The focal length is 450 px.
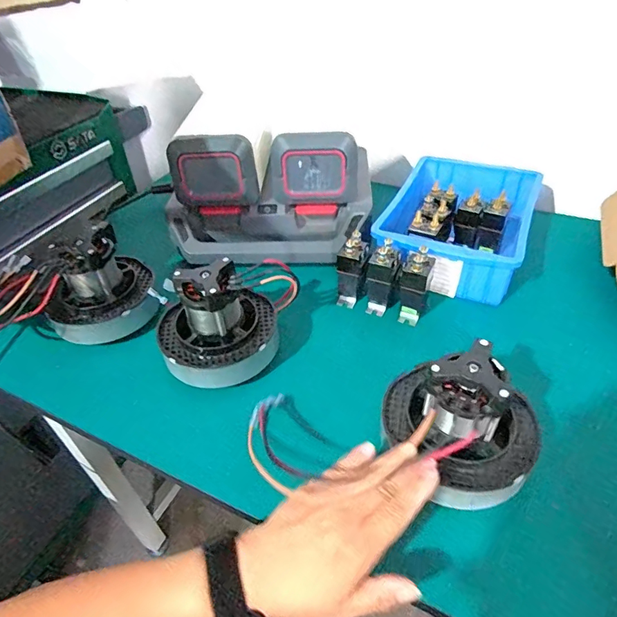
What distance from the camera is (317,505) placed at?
31.7cm

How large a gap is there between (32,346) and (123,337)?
4.21 inches

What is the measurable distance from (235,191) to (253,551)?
43.7 cm

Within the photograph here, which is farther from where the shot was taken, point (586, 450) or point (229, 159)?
point (229, 159)

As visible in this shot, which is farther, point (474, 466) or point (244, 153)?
point (244, 153)

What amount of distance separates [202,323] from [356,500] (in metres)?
0.243

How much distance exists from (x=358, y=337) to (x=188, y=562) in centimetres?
30.0

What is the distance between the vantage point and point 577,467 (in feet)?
1.274

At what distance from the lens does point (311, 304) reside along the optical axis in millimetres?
565

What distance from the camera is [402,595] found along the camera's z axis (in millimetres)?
293

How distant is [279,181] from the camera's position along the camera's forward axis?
0.594 m

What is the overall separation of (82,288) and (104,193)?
1.216 ft

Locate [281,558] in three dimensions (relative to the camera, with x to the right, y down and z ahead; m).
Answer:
(-0.018, 0.165, 0.296)

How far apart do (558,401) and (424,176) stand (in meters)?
0.410

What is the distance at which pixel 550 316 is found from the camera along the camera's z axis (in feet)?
1.735

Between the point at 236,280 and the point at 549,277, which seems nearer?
the point at 236,280

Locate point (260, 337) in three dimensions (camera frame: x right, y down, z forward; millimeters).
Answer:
(-51, 30, 473)

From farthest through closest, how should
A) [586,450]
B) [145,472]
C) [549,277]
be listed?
[145,472], [549,277], [586,450]

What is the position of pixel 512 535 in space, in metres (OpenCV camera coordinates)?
(0.162, 0.180, 0.355)

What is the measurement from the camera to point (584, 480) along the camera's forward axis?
0.381 meters

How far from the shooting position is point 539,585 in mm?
334

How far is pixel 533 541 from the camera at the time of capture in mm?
353

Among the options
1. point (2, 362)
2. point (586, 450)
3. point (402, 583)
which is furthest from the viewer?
point (2, 362)
